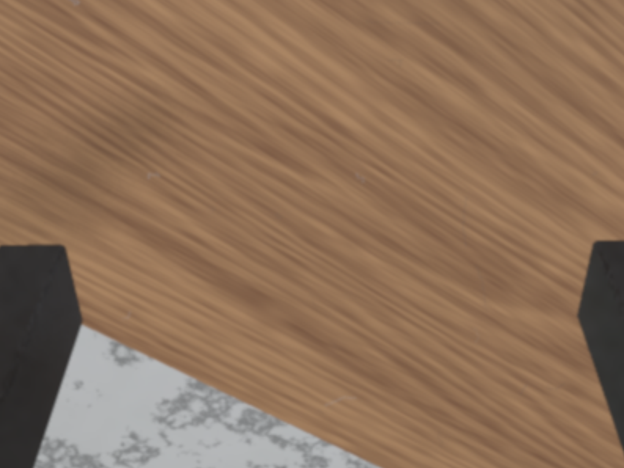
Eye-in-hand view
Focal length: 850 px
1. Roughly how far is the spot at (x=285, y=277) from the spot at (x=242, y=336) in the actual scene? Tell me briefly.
Estimated: 3.3 centimetres.
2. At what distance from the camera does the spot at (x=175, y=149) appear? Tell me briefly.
25.7 centimetres.
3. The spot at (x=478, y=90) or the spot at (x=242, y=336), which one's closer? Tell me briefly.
That would be the spot at (x=478, y=90).
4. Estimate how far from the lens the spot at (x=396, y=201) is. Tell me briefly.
Maybe 26.7 centimetres.
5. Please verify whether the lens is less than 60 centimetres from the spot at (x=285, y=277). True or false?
True.
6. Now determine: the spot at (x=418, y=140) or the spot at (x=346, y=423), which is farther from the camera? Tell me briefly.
That's the spot at (x=346, y=423).
